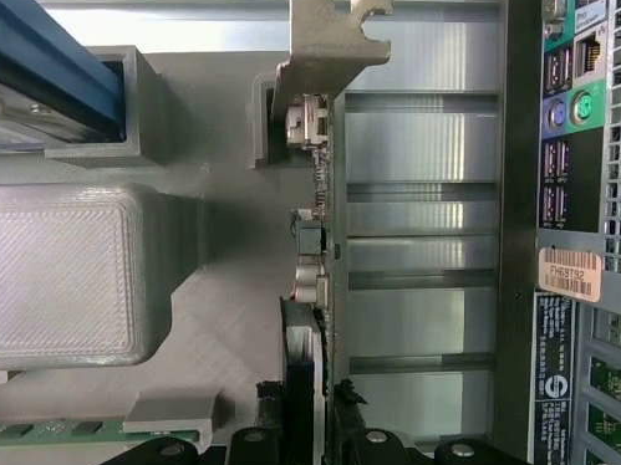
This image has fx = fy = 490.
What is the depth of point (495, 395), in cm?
21.6
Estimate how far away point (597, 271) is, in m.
0.171
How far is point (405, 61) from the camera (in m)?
0.215
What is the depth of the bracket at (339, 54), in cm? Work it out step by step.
True size ≈ 1.9 cm
Edges: (290, 54), (390, 54)
Size in the image = 390 − 290 = 100 px
Depth = focal length × true size ÷ size in the image = 490 × 1.9 ÷ 100 = 9.3 cm
